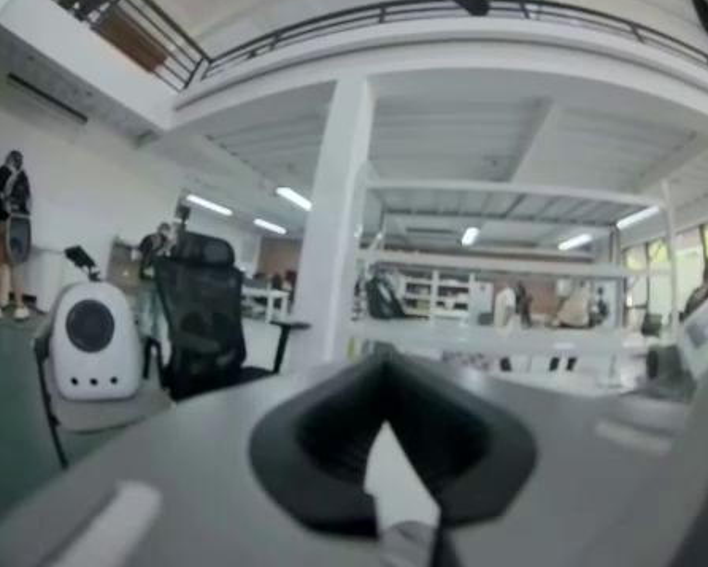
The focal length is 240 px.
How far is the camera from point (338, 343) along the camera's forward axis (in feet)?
4.14

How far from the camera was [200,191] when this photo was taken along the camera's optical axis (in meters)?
4.28

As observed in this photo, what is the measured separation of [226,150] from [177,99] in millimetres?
977

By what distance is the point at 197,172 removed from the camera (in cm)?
357.3

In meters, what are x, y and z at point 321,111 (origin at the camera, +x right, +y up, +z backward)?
(-0.326, 1.509, -1.783)

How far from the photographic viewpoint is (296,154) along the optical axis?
2818 mm

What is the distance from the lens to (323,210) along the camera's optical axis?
122.5 centimetres

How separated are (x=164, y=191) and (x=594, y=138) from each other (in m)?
5.67

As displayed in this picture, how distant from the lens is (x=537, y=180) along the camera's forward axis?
241.5 centimetres

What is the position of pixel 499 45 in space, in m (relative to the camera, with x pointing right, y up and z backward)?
(0.889, 1.447, -0.855)

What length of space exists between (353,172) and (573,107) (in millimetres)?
1957

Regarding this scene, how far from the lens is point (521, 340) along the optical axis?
44.17 inches

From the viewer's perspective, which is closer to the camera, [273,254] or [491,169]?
[491,169]

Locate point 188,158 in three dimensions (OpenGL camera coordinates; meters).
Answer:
(-2.647, 1.817, -3.028)

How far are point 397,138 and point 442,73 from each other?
1.19m

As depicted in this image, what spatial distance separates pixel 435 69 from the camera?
3.318ft

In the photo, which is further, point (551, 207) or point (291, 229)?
point (291, 229)

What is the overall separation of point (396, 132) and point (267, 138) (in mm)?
1544

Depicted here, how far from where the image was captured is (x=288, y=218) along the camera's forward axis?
4.98 meters

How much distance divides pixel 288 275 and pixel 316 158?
3.01 metres

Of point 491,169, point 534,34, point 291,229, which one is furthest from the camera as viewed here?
point 291,229

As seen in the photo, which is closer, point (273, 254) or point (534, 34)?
point (534, 34)

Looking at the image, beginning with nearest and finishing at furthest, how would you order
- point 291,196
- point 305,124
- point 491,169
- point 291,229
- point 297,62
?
point 297,62, point 305,124, point 491,169, point 291,196, point 291,229
